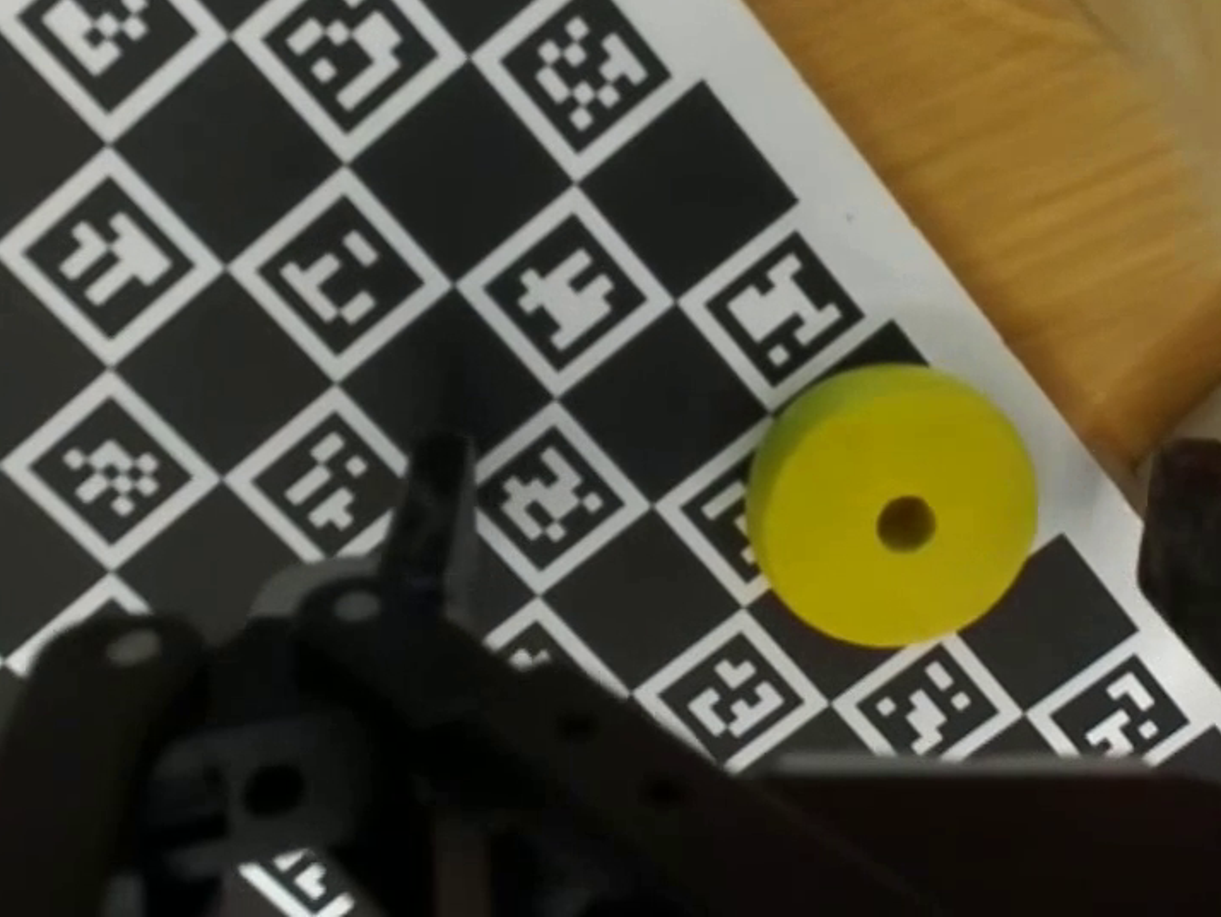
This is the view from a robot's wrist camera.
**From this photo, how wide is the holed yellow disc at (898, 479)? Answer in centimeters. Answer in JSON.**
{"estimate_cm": 3.7}

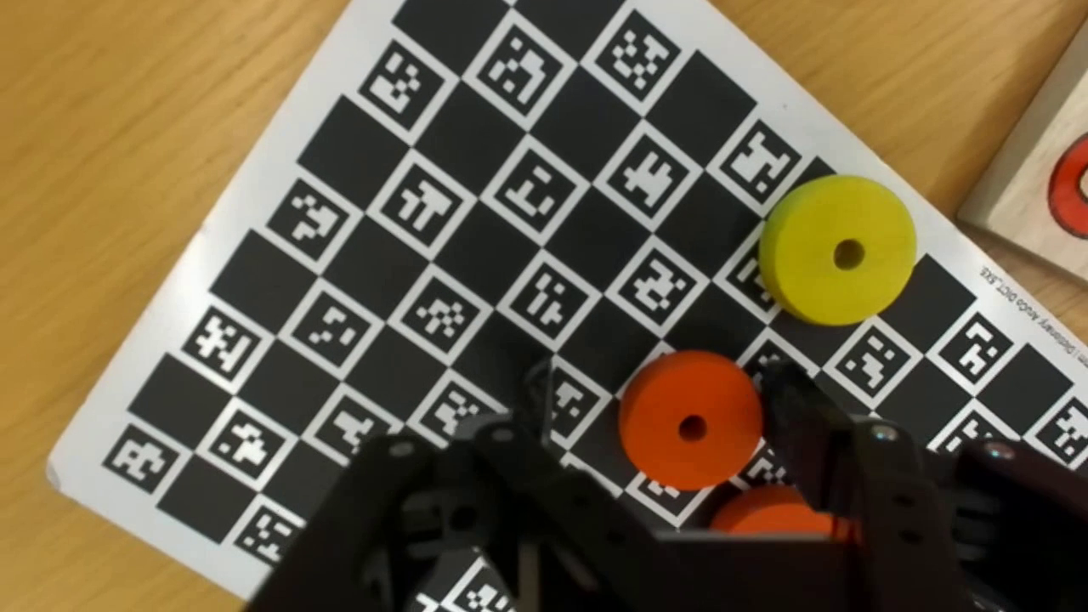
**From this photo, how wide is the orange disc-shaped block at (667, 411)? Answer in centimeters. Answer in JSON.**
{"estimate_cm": 3.6}

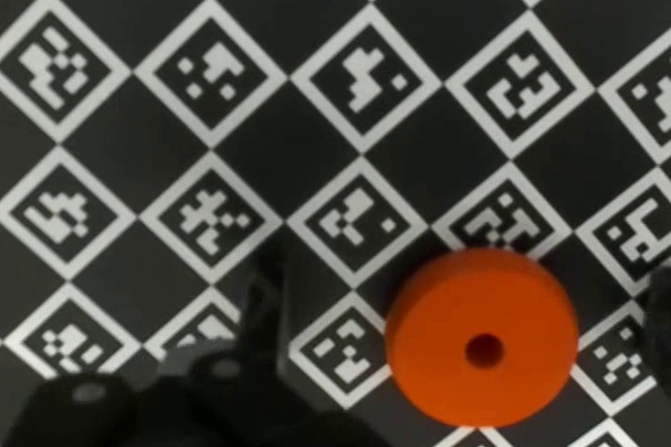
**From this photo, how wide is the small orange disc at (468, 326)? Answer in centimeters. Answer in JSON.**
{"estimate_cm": 3.6}

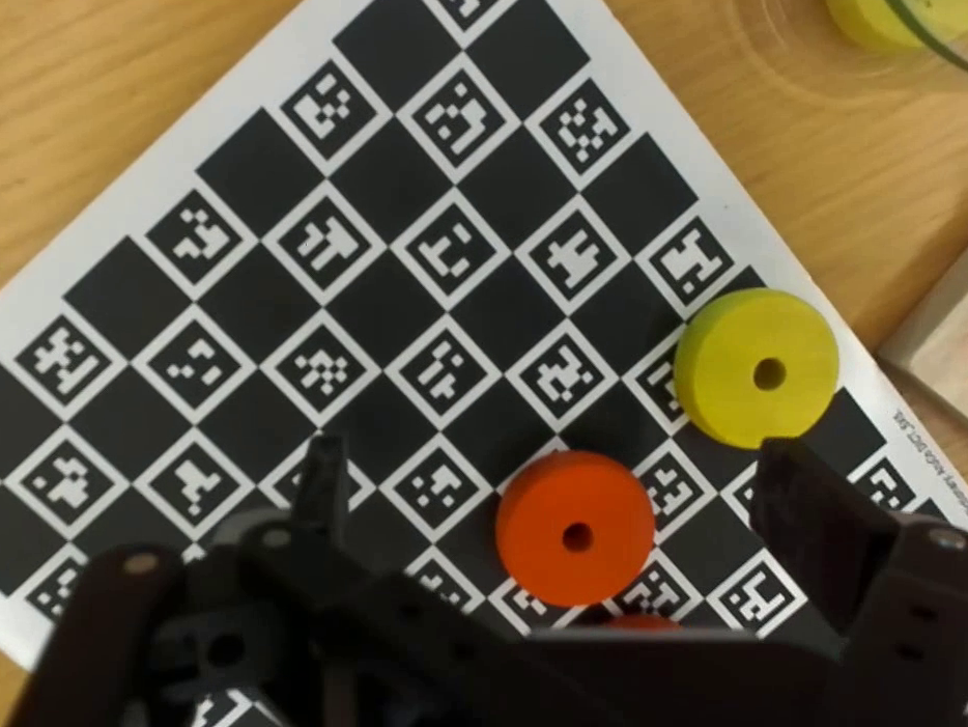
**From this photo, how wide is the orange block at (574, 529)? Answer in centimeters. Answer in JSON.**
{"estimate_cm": 3.7}

